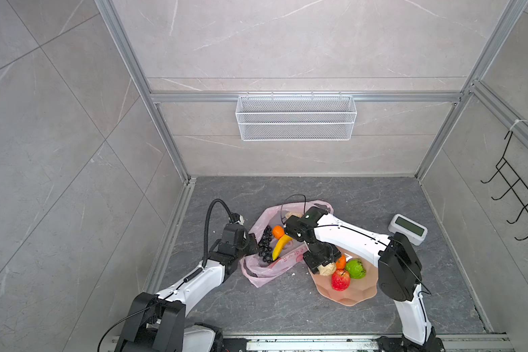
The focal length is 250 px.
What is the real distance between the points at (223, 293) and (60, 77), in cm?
76.0
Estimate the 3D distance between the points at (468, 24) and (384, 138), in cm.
45.5
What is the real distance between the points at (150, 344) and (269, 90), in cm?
84.8
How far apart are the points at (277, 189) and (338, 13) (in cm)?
71.8
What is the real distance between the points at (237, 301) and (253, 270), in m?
0.127
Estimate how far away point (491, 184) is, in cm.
84.7
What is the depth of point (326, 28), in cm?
77.4
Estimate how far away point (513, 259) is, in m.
0.762
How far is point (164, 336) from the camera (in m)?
0.416
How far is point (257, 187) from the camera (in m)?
1.191
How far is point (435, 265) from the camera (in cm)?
93.8
